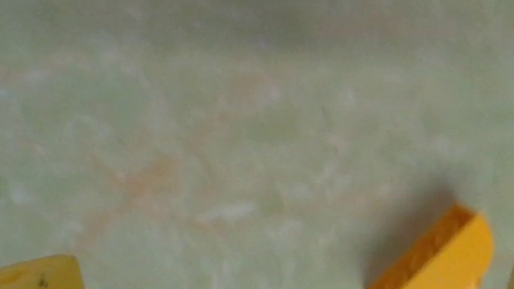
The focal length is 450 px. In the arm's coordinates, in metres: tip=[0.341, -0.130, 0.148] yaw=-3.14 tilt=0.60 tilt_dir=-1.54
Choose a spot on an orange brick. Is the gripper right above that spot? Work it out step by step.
Orange brick: pixel (431, 267)
Going straight down, the gripper lands at: (300, 194)
Offset right in the image ≈ 0.057 m
Offset up in the image ≈ -0.028 m
Image right, in the arm's axes = (cos(yaw), sin(yaw)) = (cos(-3.14), sin(-3.14)) = (-1.000, -0.002)
Image up, in the arm's axes = (-sin(yaw), cos(yaw)) = (0.002, -1.000)
Move = offset right * image right + offset up * image up = 0.057 * (-1.000, -0.002) + (-0.028) * (0.002, -1.000) = (-0.057, 0.028) m
New position = tip + move = (0.341, -0.130) + (-0.057, 0.028) = (0.284, -0.102) m
Length of the move = sqrt((-0.057)^2 + 0.028^2) = 0.064 m
Lined up (within 0.02 m)? 0.064 >= 0.02, so no
